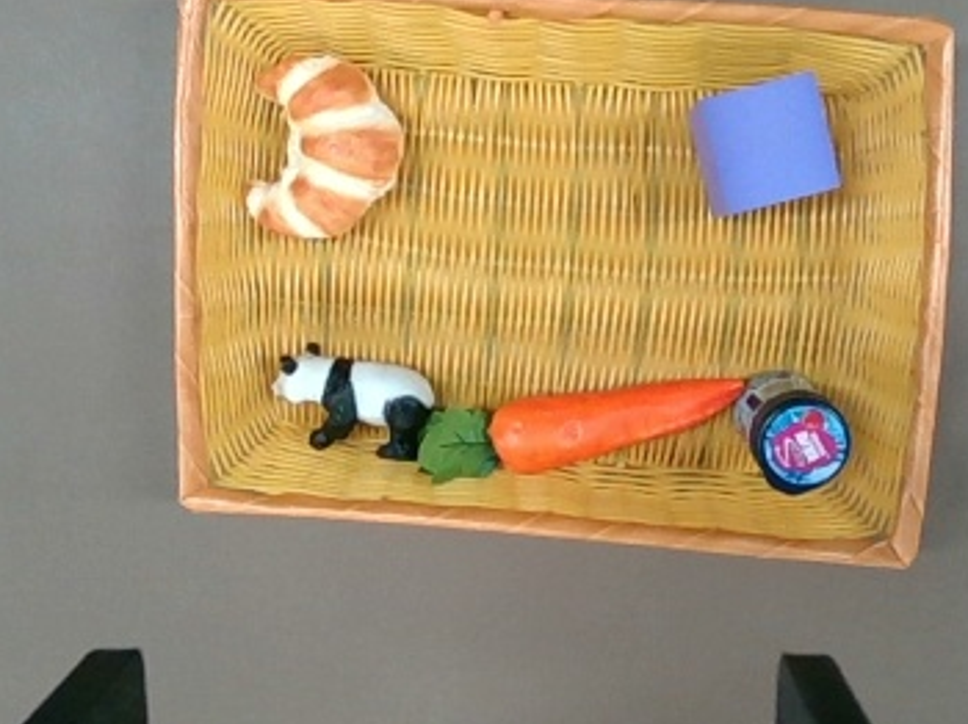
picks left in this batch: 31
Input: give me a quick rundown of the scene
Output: A yellow woven basket with an orange-brown rim sits on a plain grey surface. Inside are a croissant, a blue-purple block, a panda figure, a carrot with green leaves and a small jar with a dark-rimmed lid. Two dark gripper fingers show at the bottom edge.
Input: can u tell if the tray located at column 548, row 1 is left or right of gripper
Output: right
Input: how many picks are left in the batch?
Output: There are 31 picks left.
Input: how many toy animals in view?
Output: Just one.
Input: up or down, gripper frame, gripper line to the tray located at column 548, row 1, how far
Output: 18.6 centimeters up
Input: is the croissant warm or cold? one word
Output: Unknown
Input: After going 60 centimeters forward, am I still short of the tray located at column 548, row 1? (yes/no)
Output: no
